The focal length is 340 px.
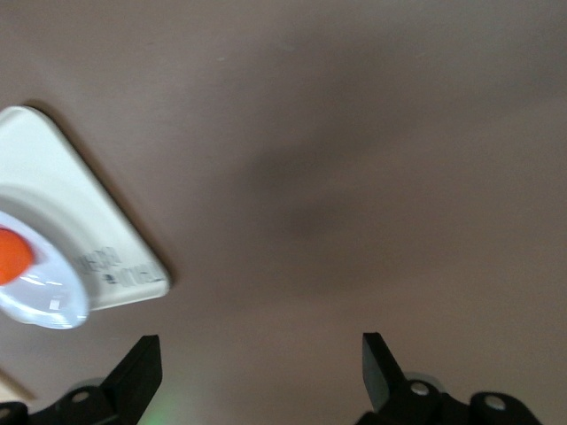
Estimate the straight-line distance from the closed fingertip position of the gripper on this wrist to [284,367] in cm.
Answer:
35.2

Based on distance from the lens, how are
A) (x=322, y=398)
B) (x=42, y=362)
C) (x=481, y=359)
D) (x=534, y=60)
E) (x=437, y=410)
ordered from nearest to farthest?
1. (x=437, y=410)
2. (x=534, y=60)
3. (x=481, y=359)
4. (x=322, y=398)
5. (x=42, y=362)

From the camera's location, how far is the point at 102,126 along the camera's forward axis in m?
0.343

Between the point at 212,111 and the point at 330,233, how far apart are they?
0.519ft

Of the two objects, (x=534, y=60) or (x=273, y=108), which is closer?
(x=534, y=60)

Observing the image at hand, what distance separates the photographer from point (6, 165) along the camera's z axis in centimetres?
40.7

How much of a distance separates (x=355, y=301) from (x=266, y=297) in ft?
0.350

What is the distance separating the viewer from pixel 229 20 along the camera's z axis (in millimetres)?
258

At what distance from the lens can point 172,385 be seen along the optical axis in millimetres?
601

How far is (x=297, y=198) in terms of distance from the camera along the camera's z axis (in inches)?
12.86

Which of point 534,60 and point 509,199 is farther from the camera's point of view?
point 509,199

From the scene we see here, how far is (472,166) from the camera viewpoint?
10.52 inches

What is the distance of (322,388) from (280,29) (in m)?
0.451

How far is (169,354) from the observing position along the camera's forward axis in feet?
1.790

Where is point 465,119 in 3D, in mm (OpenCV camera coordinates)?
(132, -69, 251)

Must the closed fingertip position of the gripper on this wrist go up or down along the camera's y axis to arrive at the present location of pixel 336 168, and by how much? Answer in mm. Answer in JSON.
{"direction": "up", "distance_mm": 99}

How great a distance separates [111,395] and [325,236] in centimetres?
25.3

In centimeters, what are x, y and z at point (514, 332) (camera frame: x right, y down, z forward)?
(23.0, 12.0, 34.2)

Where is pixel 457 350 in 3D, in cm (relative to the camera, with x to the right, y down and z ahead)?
(19.0, 15.1, 37.5)

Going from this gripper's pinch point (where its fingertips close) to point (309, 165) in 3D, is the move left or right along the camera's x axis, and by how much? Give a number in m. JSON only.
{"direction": "right", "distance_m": 0.032}

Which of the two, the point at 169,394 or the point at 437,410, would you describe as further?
the point at 169,394

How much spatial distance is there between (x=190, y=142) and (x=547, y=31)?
0.281 meters

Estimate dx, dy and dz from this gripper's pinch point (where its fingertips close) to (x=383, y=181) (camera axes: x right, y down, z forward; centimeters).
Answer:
(9.4, -8.7, 13.0)

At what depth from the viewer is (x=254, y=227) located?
0.360 meters

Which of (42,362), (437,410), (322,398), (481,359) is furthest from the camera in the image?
(42,362)

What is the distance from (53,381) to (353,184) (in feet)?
2.678

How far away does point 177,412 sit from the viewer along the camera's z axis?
2.136ft
